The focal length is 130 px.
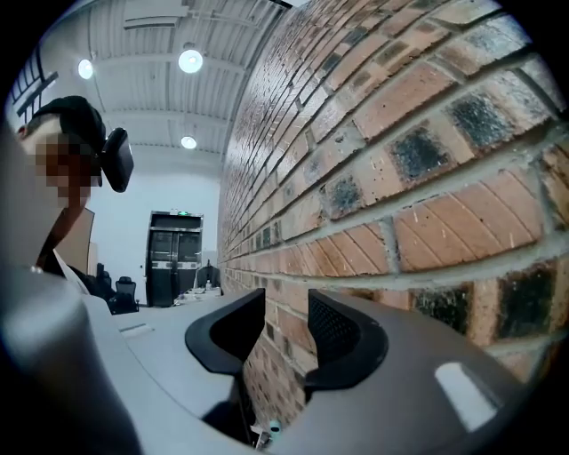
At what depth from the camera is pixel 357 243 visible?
0.12 meters

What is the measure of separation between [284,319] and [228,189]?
1314 millimetres

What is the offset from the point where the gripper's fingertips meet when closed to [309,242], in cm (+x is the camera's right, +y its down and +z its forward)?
(3.9, -2.9, 8.0)

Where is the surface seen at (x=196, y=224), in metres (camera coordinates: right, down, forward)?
(-3.219, -0.025, 4.232)

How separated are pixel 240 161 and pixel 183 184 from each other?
5.10 m

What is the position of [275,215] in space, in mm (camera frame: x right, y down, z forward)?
(-25, -21, 291)

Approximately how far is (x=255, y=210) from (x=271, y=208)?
12.8 cm

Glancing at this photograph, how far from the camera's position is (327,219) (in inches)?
6.27

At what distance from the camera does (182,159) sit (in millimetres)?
4332

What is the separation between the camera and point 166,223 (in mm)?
3726

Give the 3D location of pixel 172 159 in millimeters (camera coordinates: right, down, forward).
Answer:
(-4555, -2627, 4095)

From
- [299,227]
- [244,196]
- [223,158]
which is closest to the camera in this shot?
[299,227]

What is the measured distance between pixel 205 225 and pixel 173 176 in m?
2.38

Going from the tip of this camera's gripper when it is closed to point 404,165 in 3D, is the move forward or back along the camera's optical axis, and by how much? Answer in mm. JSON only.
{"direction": "back", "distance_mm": 24}

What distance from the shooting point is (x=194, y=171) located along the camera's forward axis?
451.0cm

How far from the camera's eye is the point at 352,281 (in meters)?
0.12

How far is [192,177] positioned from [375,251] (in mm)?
6020

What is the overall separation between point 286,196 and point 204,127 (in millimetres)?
5500

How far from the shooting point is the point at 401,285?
82 mm

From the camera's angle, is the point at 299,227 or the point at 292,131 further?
the point at 292,131

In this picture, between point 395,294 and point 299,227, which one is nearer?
point 395,294

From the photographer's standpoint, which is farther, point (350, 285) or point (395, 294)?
point (350, 285)

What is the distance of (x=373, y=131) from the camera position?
0.340 feet

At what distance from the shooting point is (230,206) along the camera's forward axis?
40.36 inches

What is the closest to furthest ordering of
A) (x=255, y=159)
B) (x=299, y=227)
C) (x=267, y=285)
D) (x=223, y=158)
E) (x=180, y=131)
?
(x=299, y=227), (x=267, y=285), (x=255, y=159), (x=180, y=131), (x=223, y=158)

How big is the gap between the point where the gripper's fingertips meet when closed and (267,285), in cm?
23.0

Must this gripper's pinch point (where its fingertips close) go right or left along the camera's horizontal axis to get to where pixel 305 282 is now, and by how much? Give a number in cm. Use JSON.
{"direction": "right", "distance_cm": 3.4}
